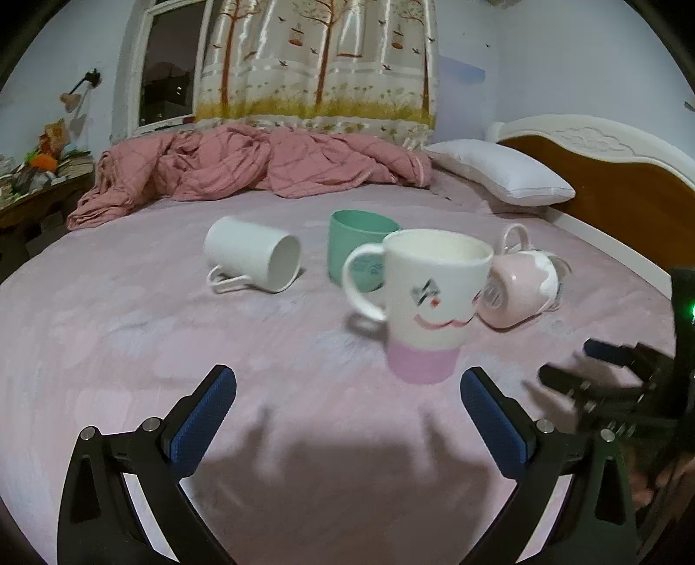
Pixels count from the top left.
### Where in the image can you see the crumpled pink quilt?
<261, 165>

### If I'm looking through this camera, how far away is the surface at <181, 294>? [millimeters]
332 millimeters

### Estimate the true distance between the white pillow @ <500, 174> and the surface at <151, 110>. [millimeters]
2103 millimeters

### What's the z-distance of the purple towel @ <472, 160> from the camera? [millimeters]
not found

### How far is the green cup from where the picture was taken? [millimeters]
357 millimeters

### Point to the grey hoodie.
no grey hoodie in view

